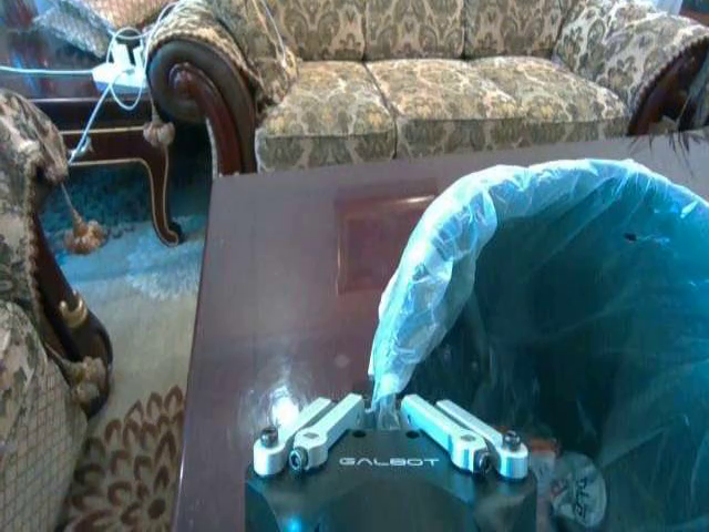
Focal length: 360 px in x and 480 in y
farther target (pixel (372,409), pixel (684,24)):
Pixel (684,24)
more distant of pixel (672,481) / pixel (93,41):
Pixel (93,41)
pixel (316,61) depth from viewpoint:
1.73 m
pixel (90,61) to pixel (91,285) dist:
0.65 m
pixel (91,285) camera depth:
1.41 m
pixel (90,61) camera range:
1.39 m
